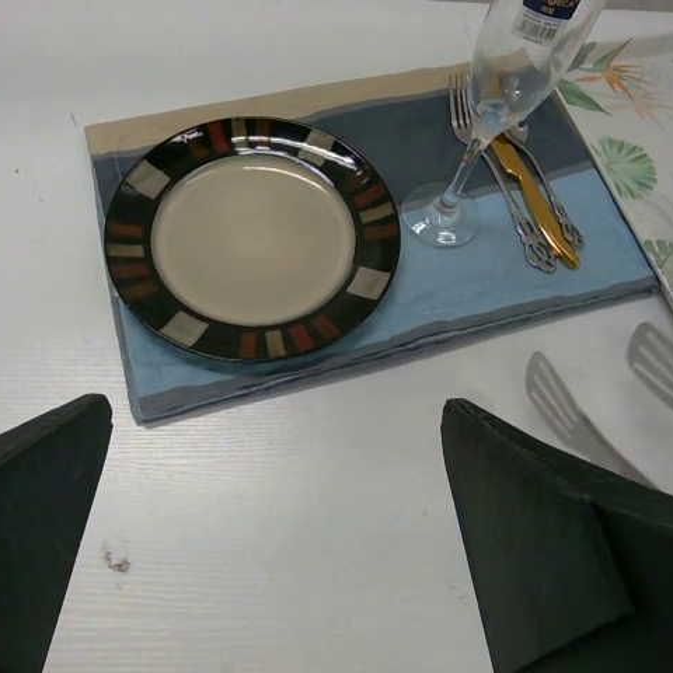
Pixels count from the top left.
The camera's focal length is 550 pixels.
The round plate seen at 253,241 is roughly 9 in across.
In terms of distance to the camera, between the round plate seen at 253,241 and the leaf-patterned tray seen at 655,104 the larger belongs to the leaf-patterned tray.
The range from the camera to the blue placemat seen at 449,295 is 16 in.
